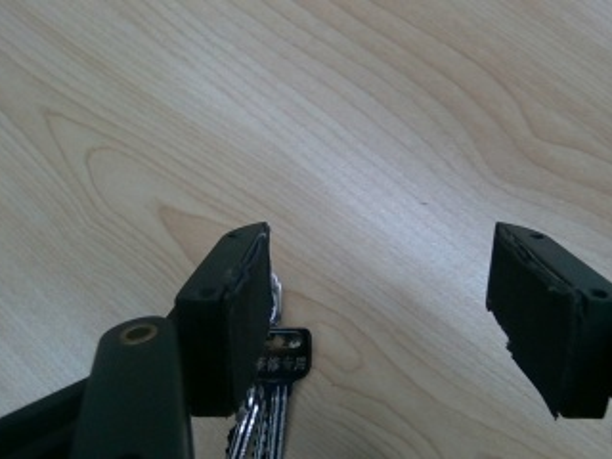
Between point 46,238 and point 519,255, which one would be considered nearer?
point 519,255

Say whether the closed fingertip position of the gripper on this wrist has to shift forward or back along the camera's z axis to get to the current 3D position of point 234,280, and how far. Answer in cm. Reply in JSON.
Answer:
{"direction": "back", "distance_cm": 3.4}

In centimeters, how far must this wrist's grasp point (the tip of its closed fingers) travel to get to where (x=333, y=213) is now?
5.9

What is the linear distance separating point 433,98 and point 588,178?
0.072 metres

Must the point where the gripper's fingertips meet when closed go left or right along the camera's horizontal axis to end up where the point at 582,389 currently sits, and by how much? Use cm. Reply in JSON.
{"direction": "right", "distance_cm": 2.8}

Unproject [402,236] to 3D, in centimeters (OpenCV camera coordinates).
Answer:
(3.9, 0.3, 16.3)

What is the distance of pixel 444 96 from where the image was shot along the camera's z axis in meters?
0.174

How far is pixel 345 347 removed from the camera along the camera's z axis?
157mm

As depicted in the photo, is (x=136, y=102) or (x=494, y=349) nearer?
(x=494, y=349)

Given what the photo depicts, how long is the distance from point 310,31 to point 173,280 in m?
0.124

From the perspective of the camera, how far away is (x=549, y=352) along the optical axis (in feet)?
0.238

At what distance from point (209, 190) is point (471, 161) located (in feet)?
0.358

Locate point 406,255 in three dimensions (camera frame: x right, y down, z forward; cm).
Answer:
(4.0, 1.0, 16.1)

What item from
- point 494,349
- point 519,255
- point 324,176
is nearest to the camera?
point 519,255

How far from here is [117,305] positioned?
170 mm

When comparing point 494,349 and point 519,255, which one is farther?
point 494,349

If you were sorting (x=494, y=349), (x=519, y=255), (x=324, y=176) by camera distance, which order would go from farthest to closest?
(x=324, y=176) → (x=494, y=349) → (x=519, y=255)

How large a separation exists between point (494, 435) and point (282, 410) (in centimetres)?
7.7

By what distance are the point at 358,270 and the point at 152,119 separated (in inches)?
4.35

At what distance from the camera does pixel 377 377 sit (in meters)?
0.153

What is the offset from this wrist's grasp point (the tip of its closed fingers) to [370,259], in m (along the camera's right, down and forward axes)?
(0.006, 0.005, 0.052)

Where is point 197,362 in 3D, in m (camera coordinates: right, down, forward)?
(-0.018, 0.023, 0.072)

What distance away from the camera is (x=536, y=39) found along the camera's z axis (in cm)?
17.5

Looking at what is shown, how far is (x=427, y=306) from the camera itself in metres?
0.156

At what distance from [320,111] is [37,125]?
0.124 m

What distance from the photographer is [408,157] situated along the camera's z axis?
6.68 inches

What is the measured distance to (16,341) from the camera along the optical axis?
0.172 metres
